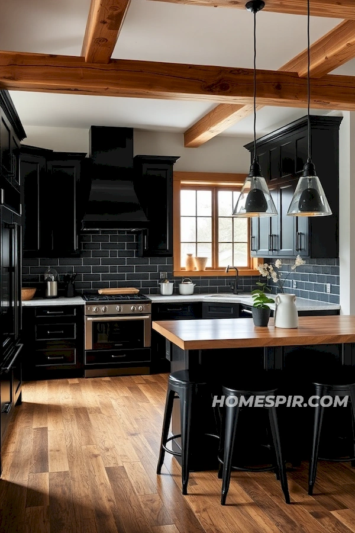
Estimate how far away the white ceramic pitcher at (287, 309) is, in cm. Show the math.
Edges: (286, 293), (286, 329)
Real span ≈ 24.0 cm
Apparent span = 329 - 293 = 36 px
Focal length ≈ 550 px
Depth = focal length * real span / apparent span = 550 * 24.0 / 36 = 366.7 cm
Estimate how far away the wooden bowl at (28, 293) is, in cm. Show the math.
Edges: (21, 292), (35, 292)
Real span ≈ 16.8 cm
Apparent span = 35 - 21 = 14 px
Depth = focal length * real span / apparent span = 550 * 16.8 / 14 = 660.0 cm
